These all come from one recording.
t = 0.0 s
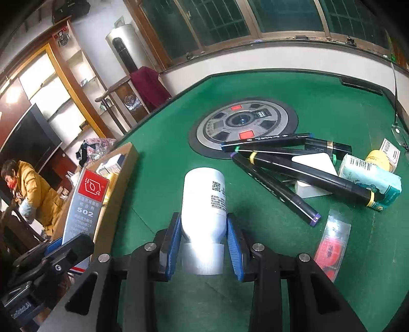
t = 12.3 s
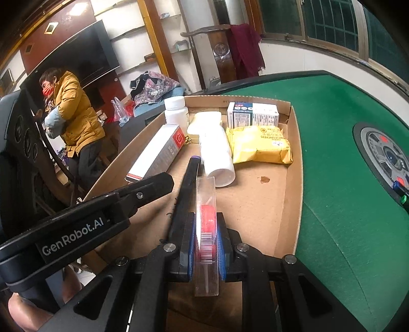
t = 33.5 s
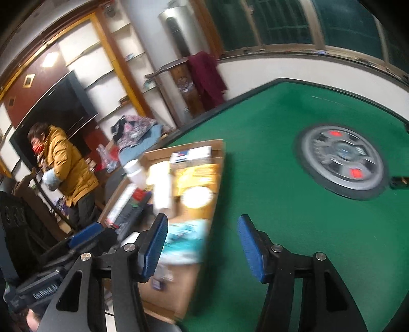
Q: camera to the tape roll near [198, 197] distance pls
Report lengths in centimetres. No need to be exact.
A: Around 22 cm.
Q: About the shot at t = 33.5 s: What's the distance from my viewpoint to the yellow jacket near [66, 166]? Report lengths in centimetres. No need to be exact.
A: I'd say 81 cm.
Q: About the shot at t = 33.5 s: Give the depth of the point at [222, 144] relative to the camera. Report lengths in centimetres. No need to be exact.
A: Its depth is about 29 cm.
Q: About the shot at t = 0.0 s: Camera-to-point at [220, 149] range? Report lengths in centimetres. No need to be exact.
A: 26 cm, roughly.
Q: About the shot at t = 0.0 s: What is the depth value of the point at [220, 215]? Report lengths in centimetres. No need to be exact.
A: 11 cm, roughly.
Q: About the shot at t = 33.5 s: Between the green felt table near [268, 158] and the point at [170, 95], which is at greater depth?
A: That's the point at [170, 95].
